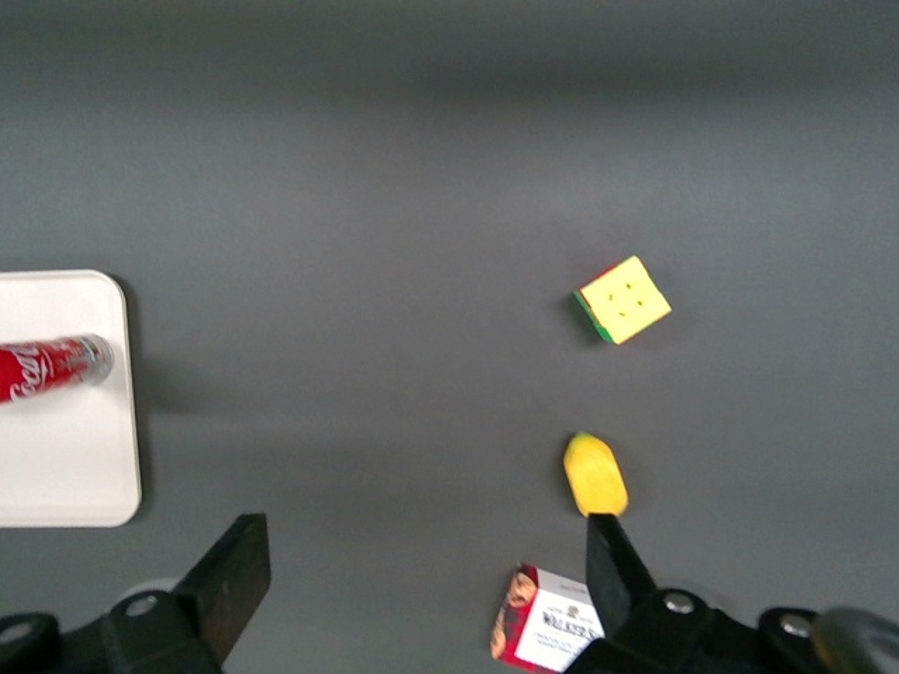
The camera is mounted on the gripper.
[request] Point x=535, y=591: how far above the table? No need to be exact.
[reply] 4 centimeters
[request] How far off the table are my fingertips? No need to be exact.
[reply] 38 centimeters
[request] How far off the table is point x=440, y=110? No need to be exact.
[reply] 0 centimeters
